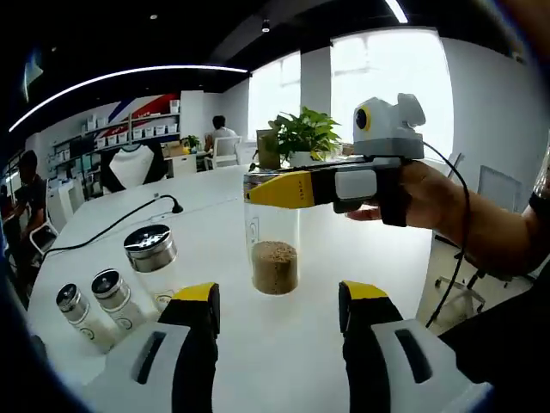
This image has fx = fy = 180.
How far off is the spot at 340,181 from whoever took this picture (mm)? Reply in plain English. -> The spot at 340,181 lies at roughly 126mm from the camera.
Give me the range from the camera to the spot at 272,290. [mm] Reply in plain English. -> The camera is separated from the spot at 272,290 by 171mm.
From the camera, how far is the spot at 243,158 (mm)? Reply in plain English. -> Looking through the camera, the spot at 243,158 is about 1776mm away.
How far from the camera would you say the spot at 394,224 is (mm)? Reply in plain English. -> In this image, the depth of the spot at 394,224 is roughly 178mm.
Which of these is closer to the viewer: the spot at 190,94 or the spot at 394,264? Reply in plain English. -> Of the spot at 190,94 and the spot at 394,264, nearest the camera position is the spot at 394,264.
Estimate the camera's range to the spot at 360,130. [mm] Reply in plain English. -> The spot at 360,130 lies at roughly 167mm from the camera.
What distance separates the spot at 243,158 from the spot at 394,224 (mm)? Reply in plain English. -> The estimated distance from the spot at 394,224 to the spot at 243,158 is 1748mm.
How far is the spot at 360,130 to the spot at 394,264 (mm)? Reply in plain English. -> The straight-line distance between the spot at 360,130 and the spot at 394,264 is 255mm.
